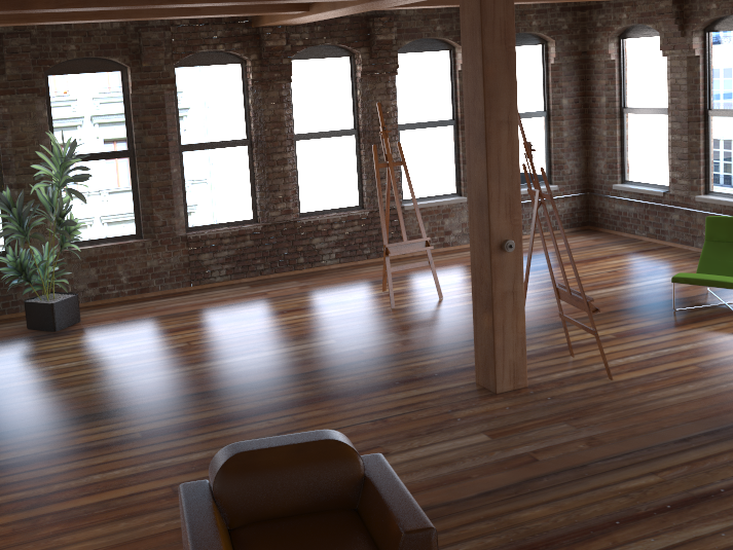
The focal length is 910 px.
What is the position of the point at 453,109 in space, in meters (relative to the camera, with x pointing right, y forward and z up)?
(1.18, 12.26, 2.24)

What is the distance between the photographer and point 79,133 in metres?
10.2

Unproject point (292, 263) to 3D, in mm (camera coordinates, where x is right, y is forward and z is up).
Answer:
(-933, 11461, 145)

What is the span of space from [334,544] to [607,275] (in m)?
7.09

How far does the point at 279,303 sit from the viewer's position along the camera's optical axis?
10.1 metres

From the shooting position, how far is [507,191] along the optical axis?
6857 millimetres

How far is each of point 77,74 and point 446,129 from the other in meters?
4.90

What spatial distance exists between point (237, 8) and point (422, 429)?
452cm

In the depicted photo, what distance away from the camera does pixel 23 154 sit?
982cm

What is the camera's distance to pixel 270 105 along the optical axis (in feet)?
35.9

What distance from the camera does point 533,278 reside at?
10659 millimetres

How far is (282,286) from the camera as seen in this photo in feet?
35.7

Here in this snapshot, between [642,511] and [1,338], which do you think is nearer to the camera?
[642,511]

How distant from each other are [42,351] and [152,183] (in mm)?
2577

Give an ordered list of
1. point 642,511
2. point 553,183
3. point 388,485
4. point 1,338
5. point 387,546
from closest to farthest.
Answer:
point 387,546, point 388,485, point 642,511, point 1,338, point 553,183

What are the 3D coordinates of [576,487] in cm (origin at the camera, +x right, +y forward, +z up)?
(123, 562, -125)

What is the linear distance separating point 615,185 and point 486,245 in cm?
639

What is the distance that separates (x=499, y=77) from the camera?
6.65m

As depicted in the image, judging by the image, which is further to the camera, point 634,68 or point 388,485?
point 634,68

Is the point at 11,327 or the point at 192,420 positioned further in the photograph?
the point at 11,327

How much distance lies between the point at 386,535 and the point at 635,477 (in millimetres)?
2146

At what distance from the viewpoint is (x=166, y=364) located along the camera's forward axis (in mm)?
8218

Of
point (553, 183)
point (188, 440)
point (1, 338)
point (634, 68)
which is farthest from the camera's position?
point (553, 183)
